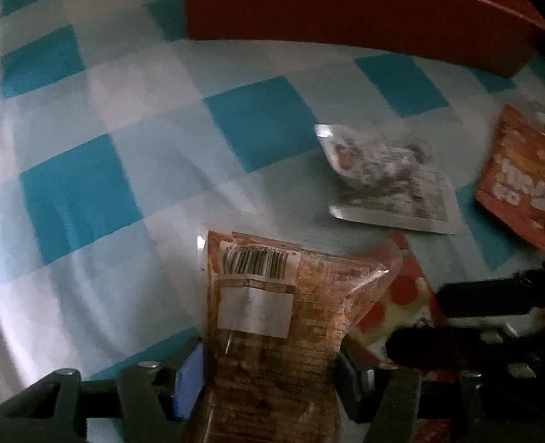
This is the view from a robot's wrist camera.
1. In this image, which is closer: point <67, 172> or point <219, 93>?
point <67, 172>
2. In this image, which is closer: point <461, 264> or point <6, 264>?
point <6, 264>
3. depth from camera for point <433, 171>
21.1 cm
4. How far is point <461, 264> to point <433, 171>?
5.7 cm
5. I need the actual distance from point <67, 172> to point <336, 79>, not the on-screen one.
16.9 cm
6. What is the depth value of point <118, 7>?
23.1 cm
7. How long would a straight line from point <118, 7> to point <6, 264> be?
19.6 cm
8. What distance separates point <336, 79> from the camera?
23.1 cm
